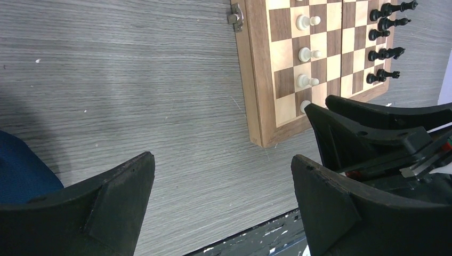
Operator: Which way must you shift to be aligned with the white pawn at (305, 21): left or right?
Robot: right
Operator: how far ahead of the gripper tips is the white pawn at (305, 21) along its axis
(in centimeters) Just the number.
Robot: 16.5
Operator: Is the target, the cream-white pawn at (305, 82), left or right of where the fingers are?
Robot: right
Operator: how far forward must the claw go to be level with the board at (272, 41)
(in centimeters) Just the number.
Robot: 14.0
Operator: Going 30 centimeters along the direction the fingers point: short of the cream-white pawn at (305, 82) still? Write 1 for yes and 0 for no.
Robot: 0
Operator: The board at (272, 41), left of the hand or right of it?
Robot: right
